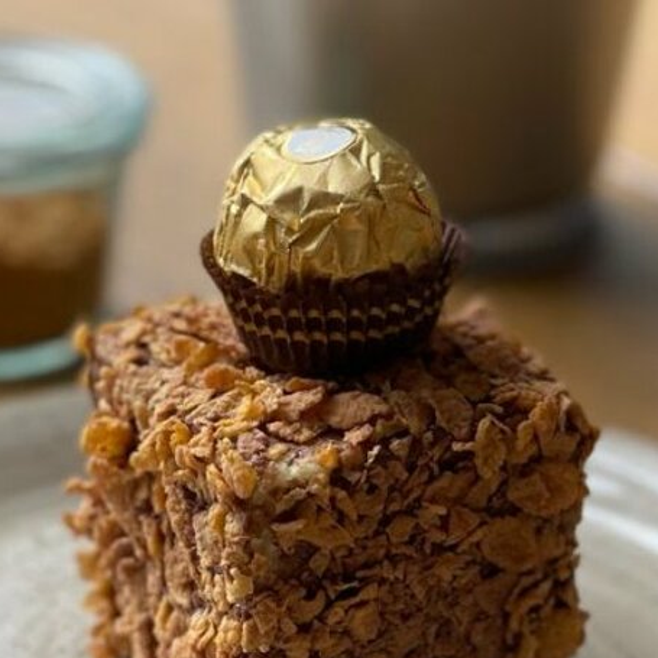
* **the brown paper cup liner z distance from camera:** 482 millimetres.
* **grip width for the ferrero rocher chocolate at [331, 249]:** 38 millimetres.
